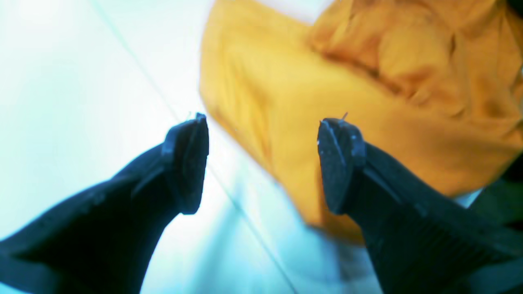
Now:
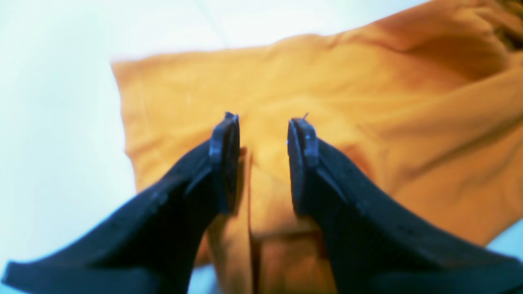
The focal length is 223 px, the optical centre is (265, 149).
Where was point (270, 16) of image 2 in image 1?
[189, 39]
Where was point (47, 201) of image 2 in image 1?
out of view
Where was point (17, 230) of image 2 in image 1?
out of view
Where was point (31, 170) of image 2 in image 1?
out of view
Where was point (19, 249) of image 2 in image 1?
out of view
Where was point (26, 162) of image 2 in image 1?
out of view
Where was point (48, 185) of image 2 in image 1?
out of view
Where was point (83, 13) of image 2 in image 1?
out of view
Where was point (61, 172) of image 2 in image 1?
out of view
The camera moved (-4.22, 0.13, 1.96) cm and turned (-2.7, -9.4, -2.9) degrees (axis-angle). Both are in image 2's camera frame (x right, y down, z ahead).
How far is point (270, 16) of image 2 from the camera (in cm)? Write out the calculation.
In image 1: (189, 39)
Lens distortion: small
With the camera's turn undone = (189, 39) rotated by (2.7, 9.4, 2.9) degrees = (232, 27)
Disparity in x = 232 - 270 = -38 px
Pixels from centre = 232 - 265 = -33 px
Depth = (focal length · move right - pixels from centre · move ahead) / disparity = (223 · (-4.22) - (-33) · 1.96) / (-38) = (-941.06 - (-64.68)) / (-38) = -876.38 / (-38) = 23.1 cm
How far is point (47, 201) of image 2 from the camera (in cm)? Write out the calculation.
In image 1: out of view, so can't triangulate
Depth by eye ≈ 17.8 cm
